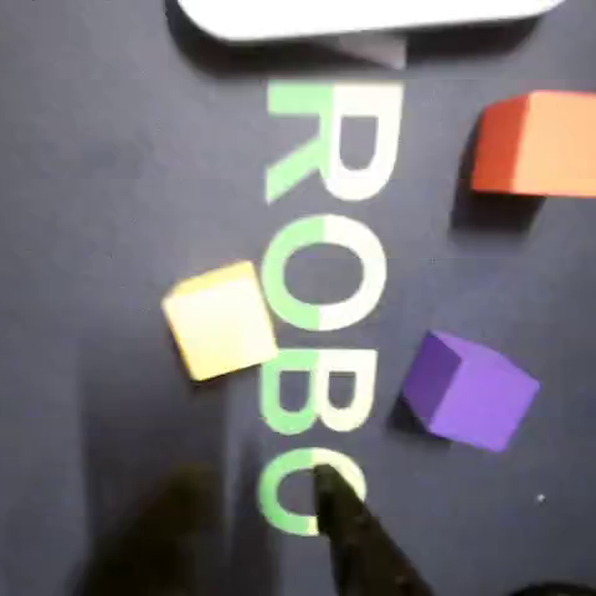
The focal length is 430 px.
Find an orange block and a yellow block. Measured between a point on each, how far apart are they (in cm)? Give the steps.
Orange block: at (548, 143), depth ≈ 10.9 cm
Yellow block: at (216, 311), depth ≈ 12.2 cm
Gap across the image ≈ 9.5 cm
Depth gap = 12.2 − 10.9 = 1.3 cm
Distance = √(gap across the image² + depth gap²) = √(9.5² + 1.3²) = 9.6 cm
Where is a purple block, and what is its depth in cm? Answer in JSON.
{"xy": [471, 396], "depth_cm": 12.9}
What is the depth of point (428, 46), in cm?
12.1
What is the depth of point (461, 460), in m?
0.17
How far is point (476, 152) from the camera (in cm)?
13.0
